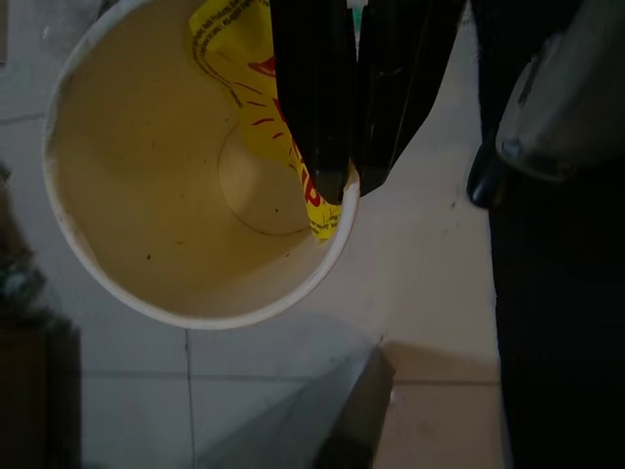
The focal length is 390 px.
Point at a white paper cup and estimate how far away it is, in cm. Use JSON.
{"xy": [140, 126], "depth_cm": 12.7}
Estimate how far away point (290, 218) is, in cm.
17.7
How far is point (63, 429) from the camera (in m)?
0.861
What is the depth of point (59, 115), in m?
0.099
